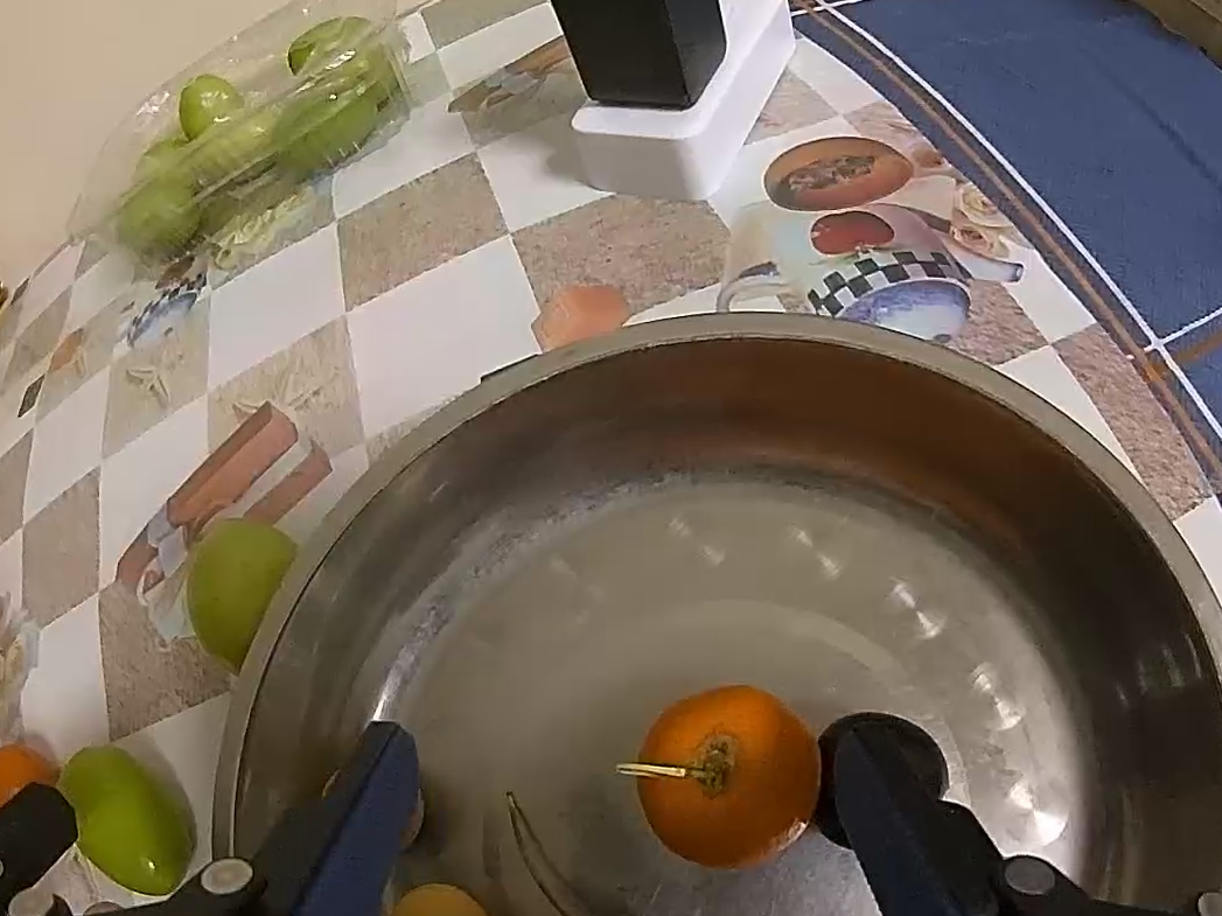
Question: With sorted(objs, key=lambda o: -o.x), would the green mango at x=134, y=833 appear after or before a detection at the image's centre column?
Answer: After.

Question: If I tell you to grab whichever is farther right in the image, which do you take, the green mango or the orange at x=738, y=791?
Answer: The orange.

Question: Were the steel bowl at x=835, y=517 exchanged with an item placed at the very middle of the picture, in which direction, left or right, would the item be carried?
Answer: Right.

